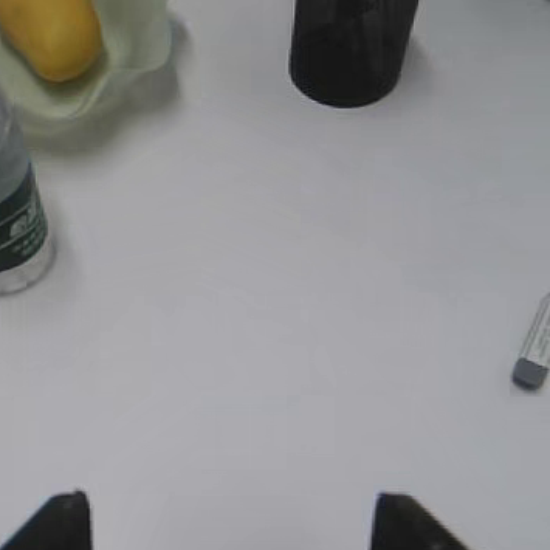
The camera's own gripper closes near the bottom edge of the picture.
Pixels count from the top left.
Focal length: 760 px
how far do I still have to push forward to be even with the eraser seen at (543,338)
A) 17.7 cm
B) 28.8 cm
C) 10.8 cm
B) 28.8 cm
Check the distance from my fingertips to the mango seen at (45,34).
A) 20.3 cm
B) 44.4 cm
B) 44.4 cm
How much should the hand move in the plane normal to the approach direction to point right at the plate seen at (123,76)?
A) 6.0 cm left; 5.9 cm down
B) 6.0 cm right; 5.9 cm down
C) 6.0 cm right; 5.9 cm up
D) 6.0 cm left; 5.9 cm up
D) 6.0 cm left; 5.9 cm up
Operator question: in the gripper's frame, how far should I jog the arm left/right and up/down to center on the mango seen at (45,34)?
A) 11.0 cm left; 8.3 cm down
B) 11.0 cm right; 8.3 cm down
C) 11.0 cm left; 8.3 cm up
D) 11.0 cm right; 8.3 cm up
C) 11.0 cm left; 8.3 cm up
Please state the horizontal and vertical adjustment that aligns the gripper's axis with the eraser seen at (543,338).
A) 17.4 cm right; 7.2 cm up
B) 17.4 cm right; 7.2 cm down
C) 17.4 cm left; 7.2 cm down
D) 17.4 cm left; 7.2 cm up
B) 17.4 cm right; 7.2 cm down
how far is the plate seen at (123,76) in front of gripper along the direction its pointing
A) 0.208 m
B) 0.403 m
B) 0.403 m
